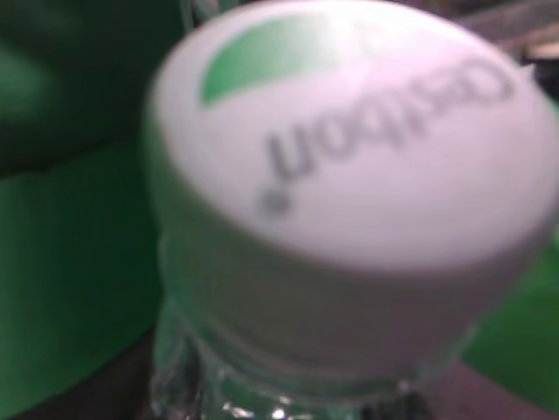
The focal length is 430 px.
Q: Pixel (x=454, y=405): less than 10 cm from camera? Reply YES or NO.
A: YES
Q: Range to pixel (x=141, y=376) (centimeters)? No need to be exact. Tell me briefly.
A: The z-distance from the camera to pixel (x=141, y=376) is 7 cm.
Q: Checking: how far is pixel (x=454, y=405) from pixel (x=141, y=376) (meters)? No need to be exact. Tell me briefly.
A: The estimated distance from pixel (x=141, y=376) to pixel (x=454, y=405) is 0.05 m.
